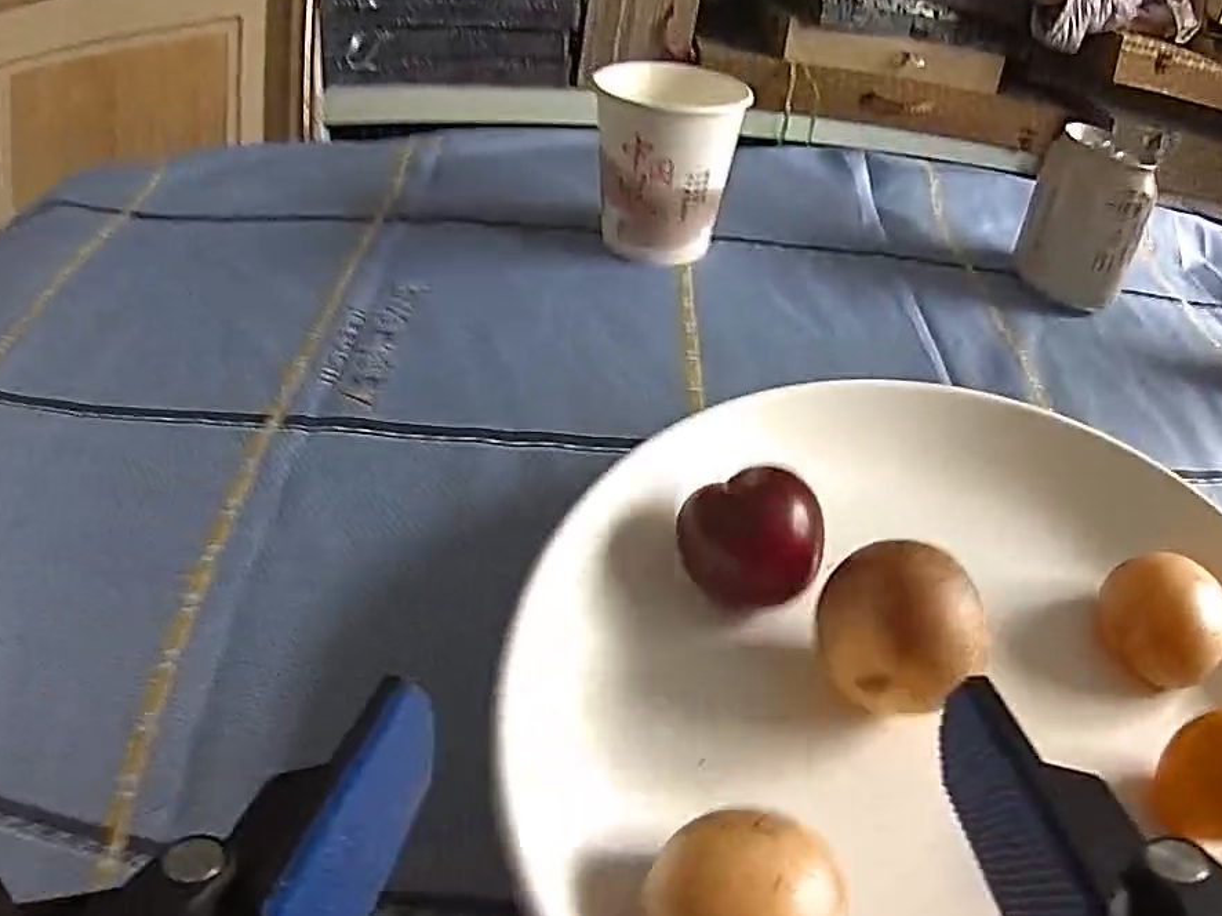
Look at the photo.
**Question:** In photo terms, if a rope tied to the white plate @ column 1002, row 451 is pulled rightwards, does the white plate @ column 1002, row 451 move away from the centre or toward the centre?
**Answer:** away from the centre

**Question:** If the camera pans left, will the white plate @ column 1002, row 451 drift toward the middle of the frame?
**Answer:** no

